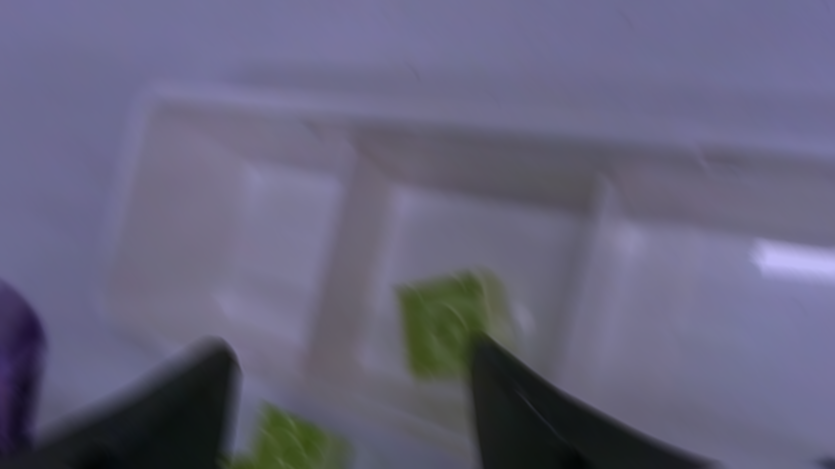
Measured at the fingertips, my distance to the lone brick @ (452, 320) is 67 mm.
